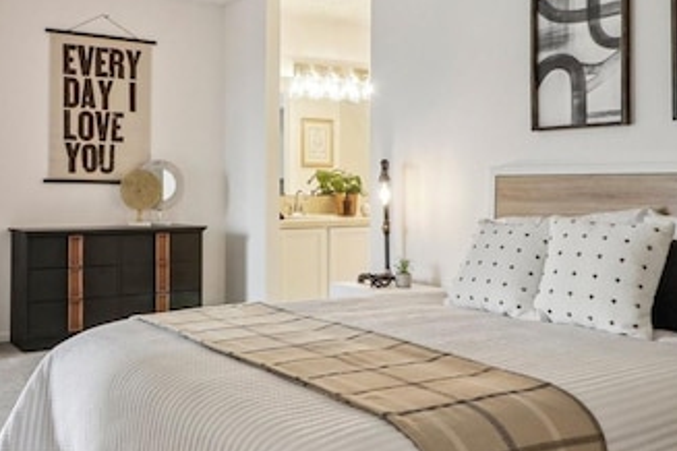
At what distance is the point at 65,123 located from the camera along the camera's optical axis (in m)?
5.34

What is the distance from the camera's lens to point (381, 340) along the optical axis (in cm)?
238

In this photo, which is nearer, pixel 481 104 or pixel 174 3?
pixel 481 104

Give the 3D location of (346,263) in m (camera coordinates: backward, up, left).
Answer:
(-6.28, -0.31, -0.06)

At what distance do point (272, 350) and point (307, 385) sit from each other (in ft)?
1.22

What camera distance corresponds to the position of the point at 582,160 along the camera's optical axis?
3458 mm

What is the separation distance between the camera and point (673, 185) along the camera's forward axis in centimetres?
308

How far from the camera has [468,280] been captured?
3131 mm

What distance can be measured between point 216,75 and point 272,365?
4447 millimetres

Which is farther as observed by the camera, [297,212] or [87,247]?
[297,212]

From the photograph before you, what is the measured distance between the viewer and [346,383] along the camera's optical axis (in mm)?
1825

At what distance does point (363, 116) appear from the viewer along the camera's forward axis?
697 centimetres

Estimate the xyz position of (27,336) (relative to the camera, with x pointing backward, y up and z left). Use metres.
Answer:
(-4.81, -0.72, 2.01)

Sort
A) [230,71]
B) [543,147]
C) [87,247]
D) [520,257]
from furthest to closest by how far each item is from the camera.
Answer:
[230,71] > [87,247] > [543,147] > [520,257]

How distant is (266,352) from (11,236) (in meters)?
3.63

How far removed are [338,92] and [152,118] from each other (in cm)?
167

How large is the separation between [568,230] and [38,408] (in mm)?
1955

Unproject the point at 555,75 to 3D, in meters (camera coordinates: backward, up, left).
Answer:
(-3.55, 0.69, -0.98)

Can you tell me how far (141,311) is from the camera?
5.26m

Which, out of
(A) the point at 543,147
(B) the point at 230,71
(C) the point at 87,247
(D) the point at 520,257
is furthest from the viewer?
(B) the point at 230,71

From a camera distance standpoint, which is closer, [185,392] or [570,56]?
[185,392]

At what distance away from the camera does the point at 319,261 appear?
20.0 ft

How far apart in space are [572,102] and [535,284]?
0.97 meters
